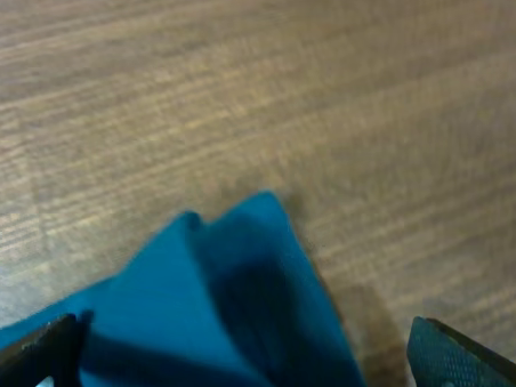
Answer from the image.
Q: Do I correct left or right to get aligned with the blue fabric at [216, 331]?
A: Left.
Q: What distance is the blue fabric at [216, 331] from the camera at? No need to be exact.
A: Approx. 0.10 m.
